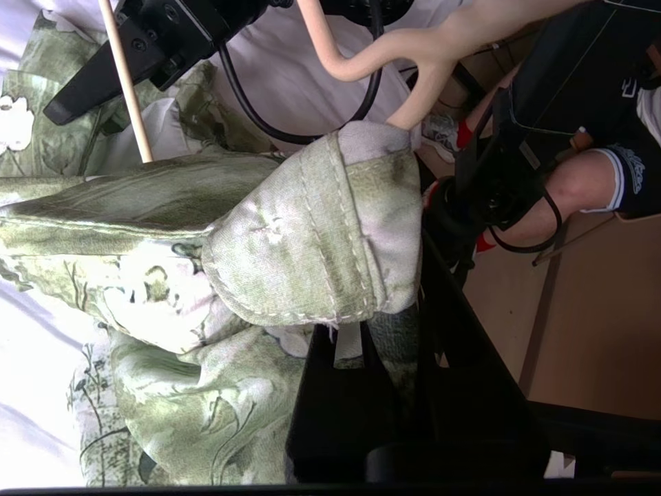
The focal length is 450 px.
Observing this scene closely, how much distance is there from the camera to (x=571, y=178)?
38.69 inches

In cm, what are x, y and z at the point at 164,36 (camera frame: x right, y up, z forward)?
(-8.5, 10.9, 23.0)

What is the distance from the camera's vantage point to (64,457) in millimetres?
324

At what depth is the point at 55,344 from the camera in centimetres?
33.9

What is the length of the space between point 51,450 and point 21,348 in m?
0.078

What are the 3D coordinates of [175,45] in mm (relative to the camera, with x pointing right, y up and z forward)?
(-82, 106, 235)

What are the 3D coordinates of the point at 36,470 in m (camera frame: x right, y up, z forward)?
(-0.210, -0.159, 0.314)

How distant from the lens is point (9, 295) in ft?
1.095

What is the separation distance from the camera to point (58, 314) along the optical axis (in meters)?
0.342

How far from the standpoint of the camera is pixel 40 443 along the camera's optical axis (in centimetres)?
32.0

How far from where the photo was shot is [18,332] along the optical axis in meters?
0.331

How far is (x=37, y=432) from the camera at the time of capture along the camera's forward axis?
1.053 feet

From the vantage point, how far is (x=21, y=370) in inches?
12.83

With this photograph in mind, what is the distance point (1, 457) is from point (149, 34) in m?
0.300
